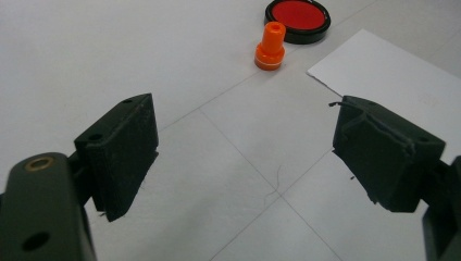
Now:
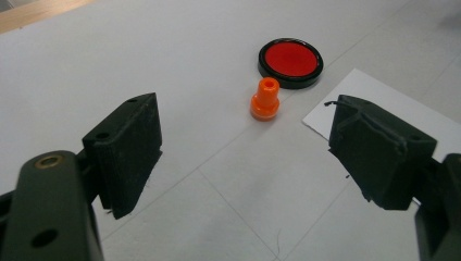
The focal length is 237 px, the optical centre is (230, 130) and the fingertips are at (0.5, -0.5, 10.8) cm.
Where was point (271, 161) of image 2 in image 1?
[274, 105]
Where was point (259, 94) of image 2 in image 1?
[264, 38]
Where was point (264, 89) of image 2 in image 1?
[271, 31]
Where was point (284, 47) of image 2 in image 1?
[292, 4]
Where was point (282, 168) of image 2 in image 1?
[284, 112]
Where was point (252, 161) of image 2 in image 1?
[255, 105]
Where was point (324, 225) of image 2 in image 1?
[325, 165]
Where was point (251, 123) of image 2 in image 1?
[255, 71]
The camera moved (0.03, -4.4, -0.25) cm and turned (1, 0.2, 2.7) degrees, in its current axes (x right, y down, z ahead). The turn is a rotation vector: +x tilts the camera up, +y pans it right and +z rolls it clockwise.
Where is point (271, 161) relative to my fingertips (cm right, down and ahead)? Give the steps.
In image 1: (274, 105)
Lens distortion: small
Without the rotation = (274, 105) rotated by (-1, -0.2, -2.7) degrees = (272, 107)
Shift in y = 107 - 161 = -54 px
Pixels from centre = 107 - 130 = -23 px
Depth = (focal length × move down - pixels from centre × move ahead) / shift = (237 × (-4.4) - (-23) × (-0.25)) / (-54) = (-1042.8 - 5.75) / (-54) = -1048.55 / (-54) = 19.4 cm
Right of the camera = (x - centre x) × depth / focal length = (271 - 230) × 19.4 / 237 = 3.4 cm
Down from the camera = (y - centre y) × depth / focal length = (161 - 130) × 19.4 / 237 = 2.5 cm
Offset = (right, down, depth) - fingertips = (3.4, 2.5, 19.4) - (0.5, -0.5, 10.8) = (2.9, 3.0, 8.6) cm
If I closed now, would that point be between the fingertips? no
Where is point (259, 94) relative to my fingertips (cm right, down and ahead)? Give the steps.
In image 1: (264, 38)
Lens distortion: small
Without the rotation = (264, 38) rotated by (-1, -0.2, -2.7) degrees = (259, 41)
Shift in y = 41 - 94 = -53 px
Pixels from centre = 41 - 130 = -89 px
Depth = (focal length × move down - pixels from centre × move ahead) / shift = (237 × (-4.4) - (-89) × (-0.25)) / (-53) = (-1042.8 - 22.25) / (-53) = -1065.05 / (-53) = 20.1 cm
Right of the camera = (x - centre x) × depth / focal length = (259 - 230) × 20.1 / 237 = 2.5 cm
Down from the camera = (y - centre y) × depth / focal length = (94 - 130) × 20.1 / 237 = -3.1 cm
Offset = (right, down, depth) - fingertips = (2.5, -3.1, 20.1) - (0.5, -0.5, 10.8) = (2.0, -2.6, 9.3) cm
If I closed now, would that point be between the fingertips? no
